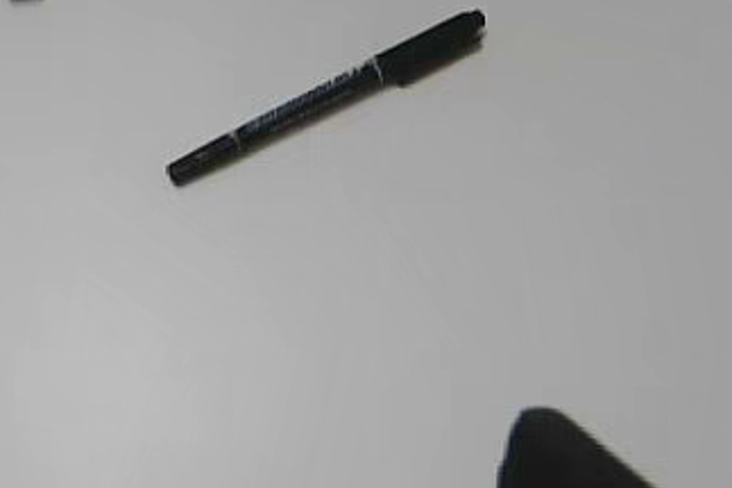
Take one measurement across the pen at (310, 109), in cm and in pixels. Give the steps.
True size ≈ 13.6 cm
Edges: (170, 180), (484, 23)
Apparent size = √((484 − 170)² + (180 − 23)²) = 351 px
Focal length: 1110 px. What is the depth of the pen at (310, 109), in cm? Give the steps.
Distance from the camera = focal length × true size ÷ apparent size = 1110 × 13.6 ÷ 351 = 43.0 cm
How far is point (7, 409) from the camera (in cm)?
37.1
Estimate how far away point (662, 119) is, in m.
0.41
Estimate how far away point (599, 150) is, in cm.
40.6
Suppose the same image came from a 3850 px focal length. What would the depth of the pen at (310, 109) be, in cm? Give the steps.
Distance from the camera = focal length × true size ÷ apparent size = 3850 × 13.6 ÷ 351 = 149.2 cm
